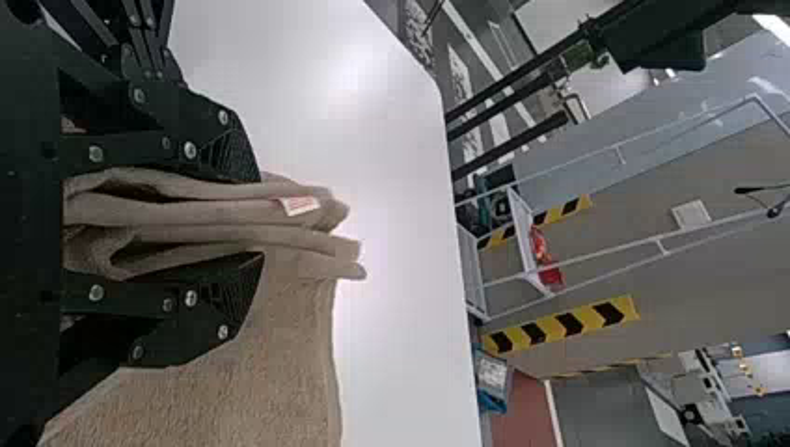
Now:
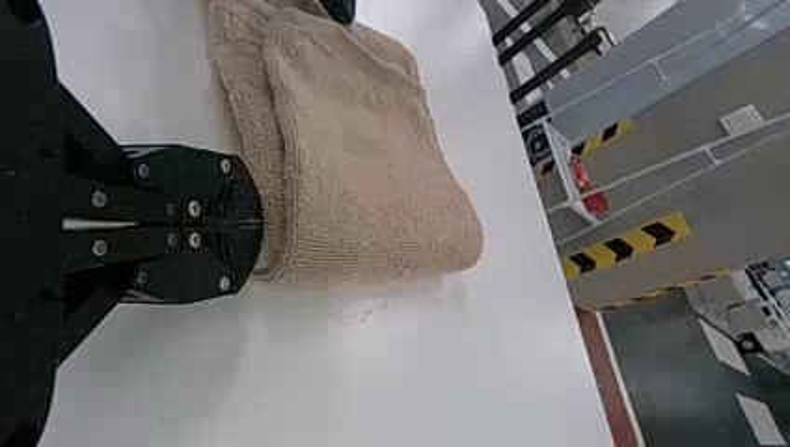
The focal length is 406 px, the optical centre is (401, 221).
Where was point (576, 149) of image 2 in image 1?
[538, 218]
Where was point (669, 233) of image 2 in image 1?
[618, 315]
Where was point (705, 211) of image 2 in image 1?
[652, 298]
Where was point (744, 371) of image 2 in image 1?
[684, 443]
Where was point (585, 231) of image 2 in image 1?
[538, 302]
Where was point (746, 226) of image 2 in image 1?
[689, 316]
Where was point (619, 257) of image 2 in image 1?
[569, 333]
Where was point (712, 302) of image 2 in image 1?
[659, 372]
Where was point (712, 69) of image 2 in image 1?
[667, 161]
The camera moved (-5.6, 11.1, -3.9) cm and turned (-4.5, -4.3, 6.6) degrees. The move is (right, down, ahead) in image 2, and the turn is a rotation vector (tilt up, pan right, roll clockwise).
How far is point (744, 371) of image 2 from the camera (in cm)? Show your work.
In image 1: (684, 443)
Lens distortion: small
With the camera's turn undone = (684, 443) rotated by (4.5, 4.3, -6.6) degrees = (743, 379)
Disparity in y = 379 - 371 = 8 px, too small to triangulate
Depth by eye: about 601.0 cm
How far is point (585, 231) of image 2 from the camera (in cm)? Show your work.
In image 1: (538, 302)
Lens distortion: small
With the camera's turn undone = (538, 302) rotated by (4.5, 4.3, -6.6) degrees = (578, 253)
Disparity in y = 253 - 231 = 22 px
Pixels from centre = 253 - 221 = 32 px
Depth = (focal length * move down - pixels from centre * move ahead) / disparity = (406 * 11.1 - 32 * (-3.9)) / 22 = (4506.6 - (-124.8)) / 22 = 4631.4 / 22 = 210.5 cm
